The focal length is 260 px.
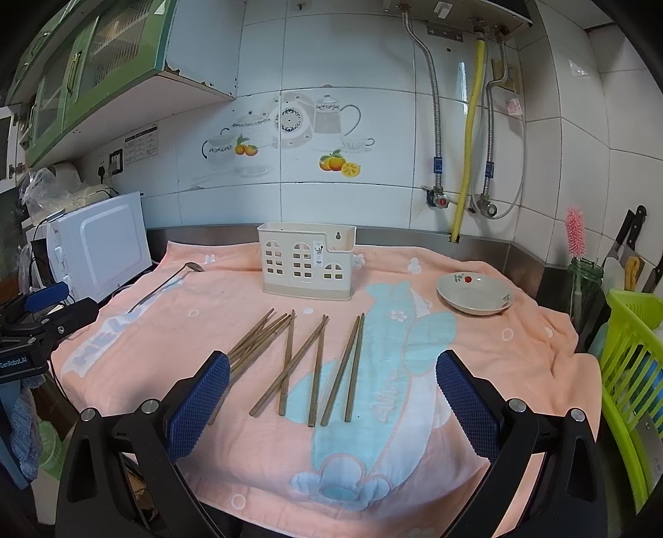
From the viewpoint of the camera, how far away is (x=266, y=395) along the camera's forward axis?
0.29 m

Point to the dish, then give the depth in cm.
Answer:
(475, 294), 52.6 cm

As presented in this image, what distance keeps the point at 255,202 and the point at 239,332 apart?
1.203 ft

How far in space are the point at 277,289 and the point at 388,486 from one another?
42.9 centimetres

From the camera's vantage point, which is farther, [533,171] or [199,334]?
[533,171]

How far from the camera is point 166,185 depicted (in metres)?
0.62

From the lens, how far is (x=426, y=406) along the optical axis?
280mm

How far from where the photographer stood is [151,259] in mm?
708

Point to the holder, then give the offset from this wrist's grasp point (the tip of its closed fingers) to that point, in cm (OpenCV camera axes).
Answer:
[306, 260], offset (-4.7, -7.7, 36.4)

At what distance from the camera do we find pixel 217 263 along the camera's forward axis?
0.64 meters

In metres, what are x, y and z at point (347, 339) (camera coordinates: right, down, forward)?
(0.027, 0.095, 0.409)

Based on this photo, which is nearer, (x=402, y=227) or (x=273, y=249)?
(x=273, y=249)

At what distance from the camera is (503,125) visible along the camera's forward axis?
453mm

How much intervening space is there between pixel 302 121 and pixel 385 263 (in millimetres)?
413

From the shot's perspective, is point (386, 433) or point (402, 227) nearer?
point (386, 433)

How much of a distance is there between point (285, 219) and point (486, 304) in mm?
527

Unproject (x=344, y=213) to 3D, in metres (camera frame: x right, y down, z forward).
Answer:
(0.035, -0.171, 0.622)

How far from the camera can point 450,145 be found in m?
0.51

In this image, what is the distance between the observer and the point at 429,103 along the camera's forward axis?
47.3 centimetres
